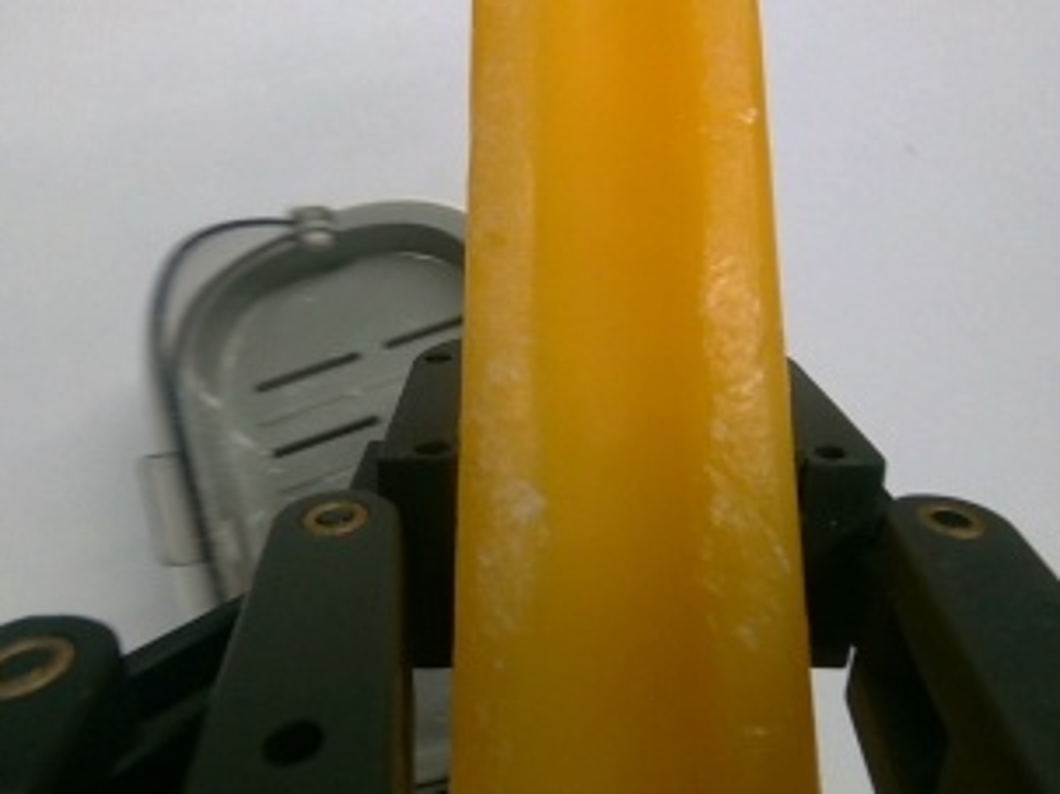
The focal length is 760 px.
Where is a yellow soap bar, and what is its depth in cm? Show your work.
Position in the image: (634, 701)
Edge pixels: (463, 419), (788, 419)
Size in the image = 788 - 463 = 325 px
Real size ≈ 3.2 cm
Depth = focal length * real size / size in the image = 760 * 3.2 / 325 = 7.5 cm
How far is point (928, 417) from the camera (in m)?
0.26
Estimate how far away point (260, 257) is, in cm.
17.0
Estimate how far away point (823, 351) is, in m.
0.25
